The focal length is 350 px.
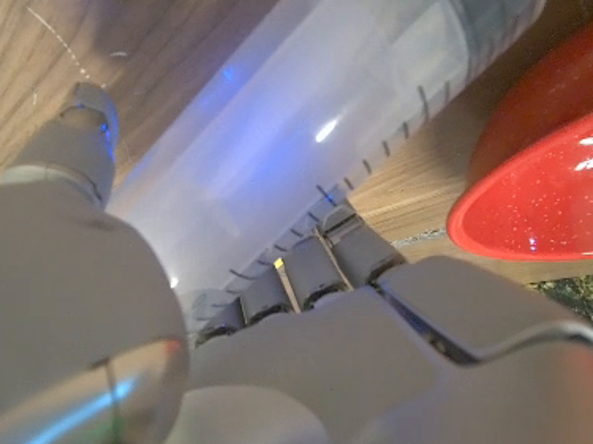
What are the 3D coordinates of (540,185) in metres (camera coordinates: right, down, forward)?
(0.131, -0.018, 0.207)

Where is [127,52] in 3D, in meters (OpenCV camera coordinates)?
(-0.070, -0.064, 0.141)

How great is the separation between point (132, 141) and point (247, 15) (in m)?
0.10

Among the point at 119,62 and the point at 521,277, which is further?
the point at 521,277

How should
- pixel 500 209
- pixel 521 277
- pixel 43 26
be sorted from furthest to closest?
pixel 521 277 > pixel 500 209 > pixel 43 26

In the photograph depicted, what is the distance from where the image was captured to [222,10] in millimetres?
128

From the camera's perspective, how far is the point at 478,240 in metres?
0.19

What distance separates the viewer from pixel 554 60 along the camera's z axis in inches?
5.15

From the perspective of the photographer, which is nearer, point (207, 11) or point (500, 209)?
point (207, 11)

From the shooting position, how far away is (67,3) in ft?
0.40

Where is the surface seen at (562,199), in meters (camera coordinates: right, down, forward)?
(0.144, -0.011, 0.210)

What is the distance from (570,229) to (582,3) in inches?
4.61

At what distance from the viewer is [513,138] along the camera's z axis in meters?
0.13

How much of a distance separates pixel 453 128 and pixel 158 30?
151 millimetres

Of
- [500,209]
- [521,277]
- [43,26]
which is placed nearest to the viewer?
[43,26]

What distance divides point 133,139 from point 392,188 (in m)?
0.17

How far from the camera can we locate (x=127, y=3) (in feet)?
0.40

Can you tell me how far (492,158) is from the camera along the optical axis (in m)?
0.14

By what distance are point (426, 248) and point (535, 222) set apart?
0.16 meters

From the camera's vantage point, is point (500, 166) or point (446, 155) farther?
point (446, 155)

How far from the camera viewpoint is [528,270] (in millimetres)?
451

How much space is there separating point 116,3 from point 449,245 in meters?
0.33

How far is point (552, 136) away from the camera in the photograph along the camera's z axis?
0.11m
